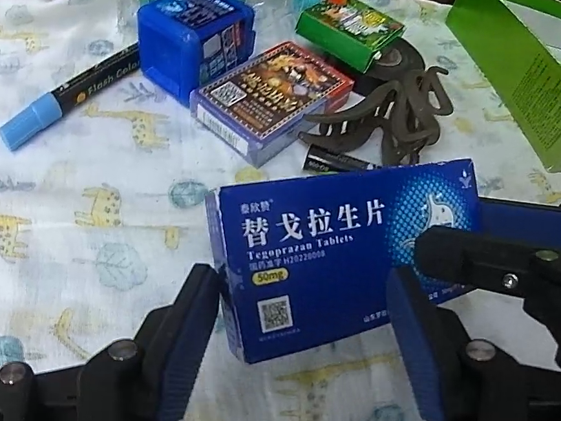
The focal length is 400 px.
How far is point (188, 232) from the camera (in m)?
0.177
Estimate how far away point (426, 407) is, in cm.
7.1
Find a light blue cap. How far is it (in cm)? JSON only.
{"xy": [41, 113], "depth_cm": 18.6}
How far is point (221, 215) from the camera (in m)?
0.112
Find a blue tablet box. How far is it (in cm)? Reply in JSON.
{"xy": [306, 253], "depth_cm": 11.7}
